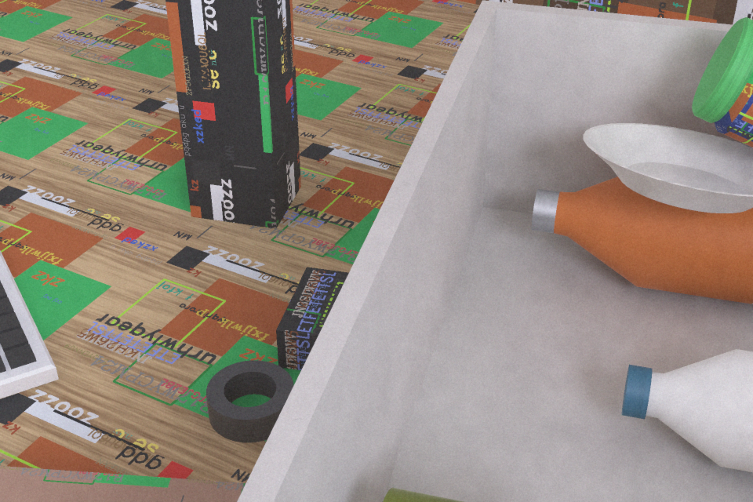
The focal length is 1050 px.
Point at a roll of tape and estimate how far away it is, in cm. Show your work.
Position in the image: (241, 385)
Endpoints: (225, 437), (262, 360)
Size in the image = √((262 − 225)² + (437 − 360)²) = 85 px
Real size ≈ 5.5 cm
Depth = focal length × real size ÷ size in the image = 1050 × 5.5 ÷ 85 = 67.9 cm
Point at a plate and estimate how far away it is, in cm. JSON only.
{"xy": [678, 165], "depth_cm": 71.1}
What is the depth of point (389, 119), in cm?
97.3
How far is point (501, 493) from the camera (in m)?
0.596
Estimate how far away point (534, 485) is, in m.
0.601
